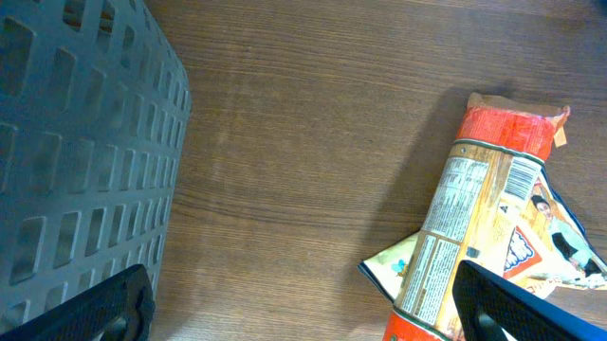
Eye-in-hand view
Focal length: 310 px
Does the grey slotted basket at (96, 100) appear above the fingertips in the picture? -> Yes
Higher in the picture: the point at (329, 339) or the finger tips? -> The finger tips
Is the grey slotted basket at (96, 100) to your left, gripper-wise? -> Yes
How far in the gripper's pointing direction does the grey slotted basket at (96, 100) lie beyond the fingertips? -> About 0.107 meters
